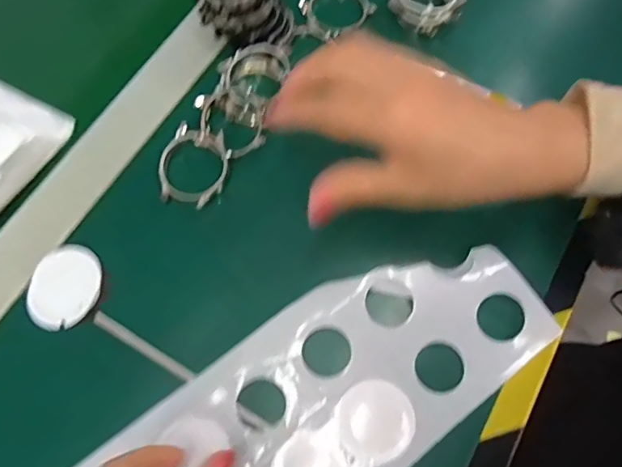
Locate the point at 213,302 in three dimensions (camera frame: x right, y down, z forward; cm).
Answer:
(-6.4, 4.6, 35.0)

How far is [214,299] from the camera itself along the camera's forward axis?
1.148 ft

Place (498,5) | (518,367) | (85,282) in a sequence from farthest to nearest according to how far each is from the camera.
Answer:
(498,5) → (85,282) → (518,367)

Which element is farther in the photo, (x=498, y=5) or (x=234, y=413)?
(x=498, y=5)

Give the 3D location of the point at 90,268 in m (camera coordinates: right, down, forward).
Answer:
(-0.135, 0.021, 0.330)

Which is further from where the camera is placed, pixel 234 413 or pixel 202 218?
pixel 202 218

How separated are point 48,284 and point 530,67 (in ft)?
2.25

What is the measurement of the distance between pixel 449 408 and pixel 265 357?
0.11m

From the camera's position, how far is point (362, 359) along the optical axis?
29.7 centimetres

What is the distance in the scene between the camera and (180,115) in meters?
0.35

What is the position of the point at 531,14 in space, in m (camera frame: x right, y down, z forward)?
(0.303, -0.301, 0.651)

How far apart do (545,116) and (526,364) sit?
0.14 m

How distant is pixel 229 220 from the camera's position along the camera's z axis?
35.8 cm

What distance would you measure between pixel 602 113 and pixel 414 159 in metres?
0.10

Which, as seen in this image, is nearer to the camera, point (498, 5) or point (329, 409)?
point (329, 409)

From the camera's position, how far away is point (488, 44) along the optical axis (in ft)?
2.42

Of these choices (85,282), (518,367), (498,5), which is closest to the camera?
(518,367)

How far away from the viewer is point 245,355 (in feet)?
1.00

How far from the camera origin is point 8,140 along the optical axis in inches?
13.15

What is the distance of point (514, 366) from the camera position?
287mm

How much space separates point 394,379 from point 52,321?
208mm

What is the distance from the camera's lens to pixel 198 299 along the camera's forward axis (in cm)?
34.7

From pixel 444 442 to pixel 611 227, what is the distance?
152 millimetres
